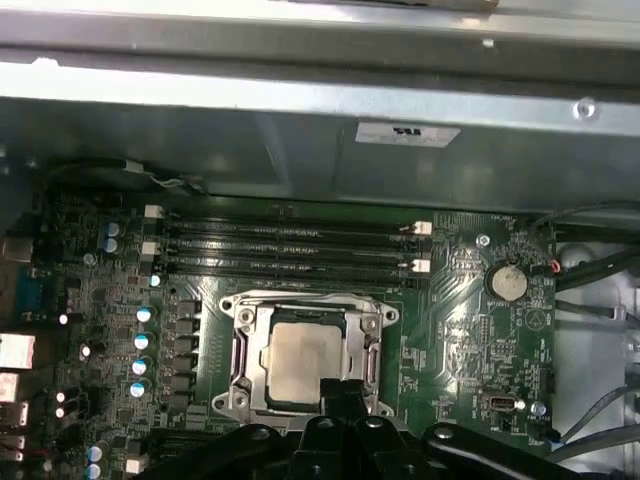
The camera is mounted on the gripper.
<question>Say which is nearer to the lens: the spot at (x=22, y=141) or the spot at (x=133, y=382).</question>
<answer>spot at (x=22, y=141)</answer>
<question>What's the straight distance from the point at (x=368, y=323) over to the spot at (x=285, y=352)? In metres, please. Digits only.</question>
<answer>0.049</answer>
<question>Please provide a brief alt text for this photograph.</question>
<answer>A robotic gripper is positioned over a green computer motherboard inside a metal case.</answer>
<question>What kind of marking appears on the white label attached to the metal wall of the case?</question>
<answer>A black printed logo</answer>
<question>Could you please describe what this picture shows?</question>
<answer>The picture shows the inside of a metal computer case, with a green circuit board holding a square silver processor in a metal frame, long black memory slots, a round coin-like battery and several dark cables, while a black gripper reaches in from the bottom edge.</answer>
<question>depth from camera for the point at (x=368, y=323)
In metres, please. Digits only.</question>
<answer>0.222</answer>
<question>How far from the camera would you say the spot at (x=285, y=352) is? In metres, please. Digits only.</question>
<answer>0.218</answer>
